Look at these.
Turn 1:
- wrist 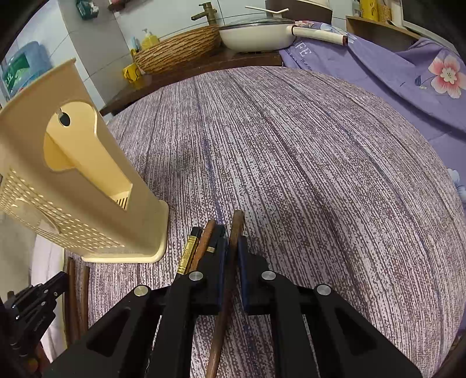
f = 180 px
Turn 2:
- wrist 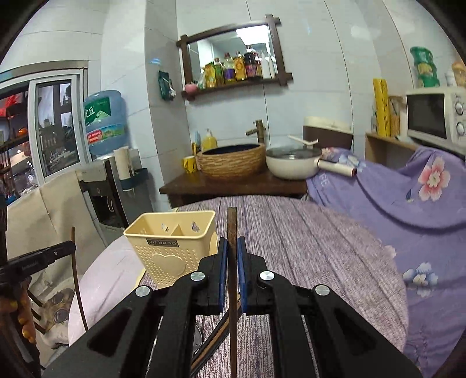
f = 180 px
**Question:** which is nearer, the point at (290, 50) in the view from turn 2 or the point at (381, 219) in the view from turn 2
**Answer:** point at (381, 219) in the view from turn 2

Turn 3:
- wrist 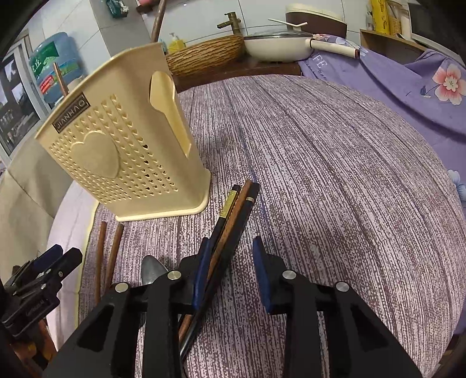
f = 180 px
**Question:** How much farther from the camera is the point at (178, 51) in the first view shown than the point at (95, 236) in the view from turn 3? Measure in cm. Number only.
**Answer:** 26.2

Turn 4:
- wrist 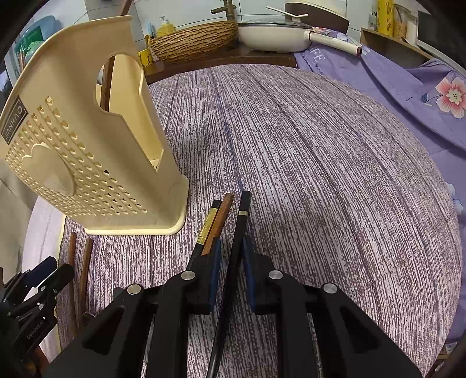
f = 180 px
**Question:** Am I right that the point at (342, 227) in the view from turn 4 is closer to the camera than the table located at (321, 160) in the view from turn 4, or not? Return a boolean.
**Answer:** true

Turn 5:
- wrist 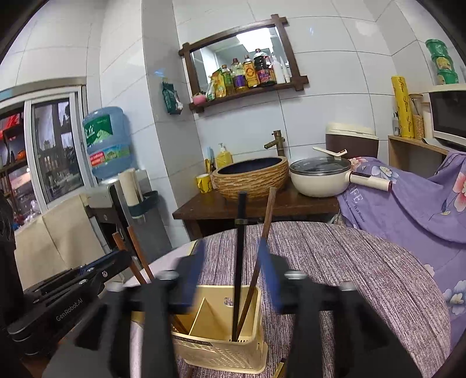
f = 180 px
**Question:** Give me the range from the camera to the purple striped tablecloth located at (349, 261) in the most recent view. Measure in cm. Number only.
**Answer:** 32.6

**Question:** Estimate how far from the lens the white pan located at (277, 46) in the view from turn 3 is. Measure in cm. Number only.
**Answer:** 44.7

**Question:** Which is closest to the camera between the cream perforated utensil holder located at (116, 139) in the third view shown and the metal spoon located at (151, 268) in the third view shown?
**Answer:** cream perforated utensil holder

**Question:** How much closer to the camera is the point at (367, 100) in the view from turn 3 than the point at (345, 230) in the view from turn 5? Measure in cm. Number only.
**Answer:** 18.4

